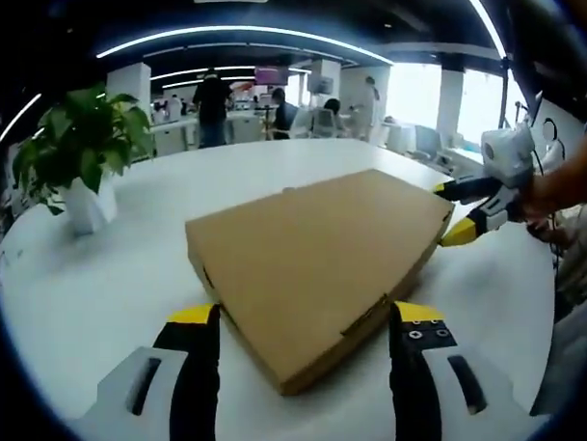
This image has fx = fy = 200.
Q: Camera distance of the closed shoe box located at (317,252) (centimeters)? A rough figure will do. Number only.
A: 14
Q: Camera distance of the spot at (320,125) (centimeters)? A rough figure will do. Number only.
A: 300
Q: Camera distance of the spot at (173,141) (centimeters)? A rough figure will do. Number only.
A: 237
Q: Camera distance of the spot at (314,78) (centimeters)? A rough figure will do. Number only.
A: 300
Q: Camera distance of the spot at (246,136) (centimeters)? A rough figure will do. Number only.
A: 276
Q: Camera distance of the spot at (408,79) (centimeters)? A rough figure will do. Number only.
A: 370
